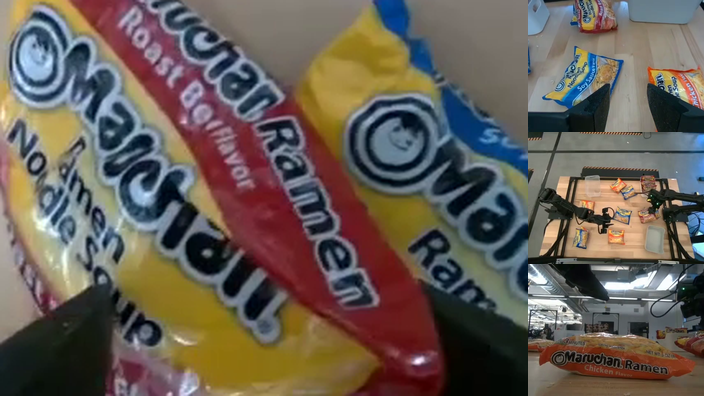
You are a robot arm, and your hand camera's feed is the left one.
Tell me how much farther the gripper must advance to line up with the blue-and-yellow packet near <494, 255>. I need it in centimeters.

0.9 cm forward.

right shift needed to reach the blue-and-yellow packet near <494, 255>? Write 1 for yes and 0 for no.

1

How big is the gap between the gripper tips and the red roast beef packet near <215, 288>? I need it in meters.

About 0.016 m from the red roast beef packet near <215, 288>.

